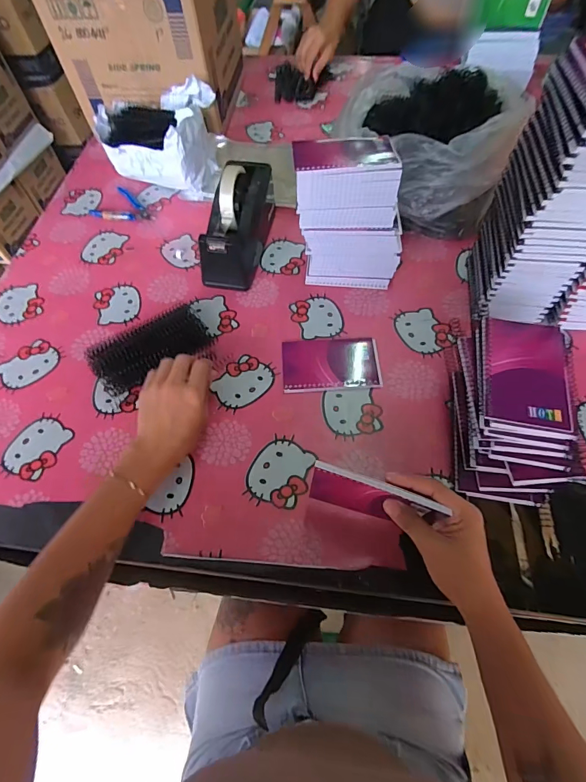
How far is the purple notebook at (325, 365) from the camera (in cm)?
53.6
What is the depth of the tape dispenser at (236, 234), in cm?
61.2
